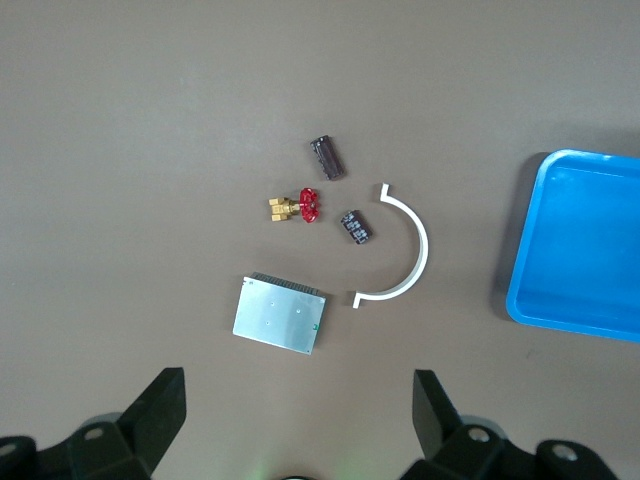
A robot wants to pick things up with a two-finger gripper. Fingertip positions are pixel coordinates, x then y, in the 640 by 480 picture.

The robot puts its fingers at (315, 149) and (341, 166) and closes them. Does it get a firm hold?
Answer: No

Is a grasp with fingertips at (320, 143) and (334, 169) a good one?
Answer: No

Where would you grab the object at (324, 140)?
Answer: [[314, 164], [342, 150]]

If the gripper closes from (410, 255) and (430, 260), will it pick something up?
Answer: Yes

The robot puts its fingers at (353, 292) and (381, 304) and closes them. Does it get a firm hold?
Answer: No

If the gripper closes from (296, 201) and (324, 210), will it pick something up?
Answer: Yes

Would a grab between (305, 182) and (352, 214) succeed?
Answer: No

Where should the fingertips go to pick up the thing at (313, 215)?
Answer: [[296, 205], [324, 203]]

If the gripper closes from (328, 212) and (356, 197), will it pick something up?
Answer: No

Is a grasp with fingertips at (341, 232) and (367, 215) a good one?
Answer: Yes

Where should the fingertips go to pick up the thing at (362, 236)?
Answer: [[343, 234], [368, 216]]

